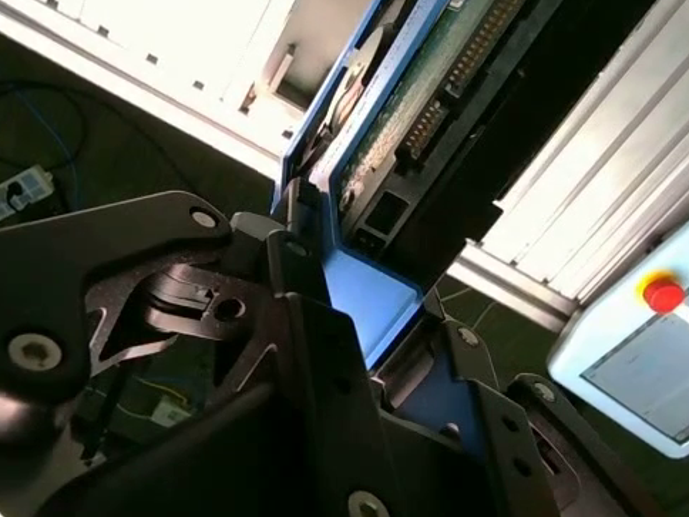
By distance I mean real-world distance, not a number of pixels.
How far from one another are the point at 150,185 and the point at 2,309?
1.363 metres

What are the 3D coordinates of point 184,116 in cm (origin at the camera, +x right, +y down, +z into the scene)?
(-13.0, -11.5, 45.1)

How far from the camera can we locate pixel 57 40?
418 mm

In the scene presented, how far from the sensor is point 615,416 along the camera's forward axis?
1.926 feet

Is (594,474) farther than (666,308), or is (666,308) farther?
(666,308)

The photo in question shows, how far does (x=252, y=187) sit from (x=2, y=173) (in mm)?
607

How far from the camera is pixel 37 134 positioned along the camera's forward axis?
1.270 metres

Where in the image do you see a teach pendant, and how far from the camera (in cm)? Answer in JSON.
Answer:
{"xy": [672, 319], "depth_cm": 53.2}

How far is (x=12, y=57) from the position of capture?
3.910 feet

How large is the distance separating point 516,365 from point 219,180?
1020mm

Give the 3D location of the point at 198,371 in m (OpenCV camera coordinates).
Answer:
(-0.426, 0.329, 1.605)

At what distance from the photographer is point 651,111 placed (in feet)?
1.563

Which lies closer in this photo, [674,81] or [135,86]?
[135,86]

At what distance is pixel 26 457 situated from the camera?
0.063 metres

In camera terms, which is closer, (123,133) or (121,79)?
(121,79)

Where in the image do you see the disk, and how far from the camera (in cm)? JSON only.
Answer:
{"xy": [453, 63], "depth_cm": 12.1}

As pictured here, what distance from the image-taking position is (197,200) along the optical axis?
11.3 centimetres

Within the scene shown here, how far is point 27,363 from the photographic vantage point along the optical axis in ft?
0.211

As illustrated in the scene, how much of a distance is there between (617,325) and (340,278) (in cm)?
47.6
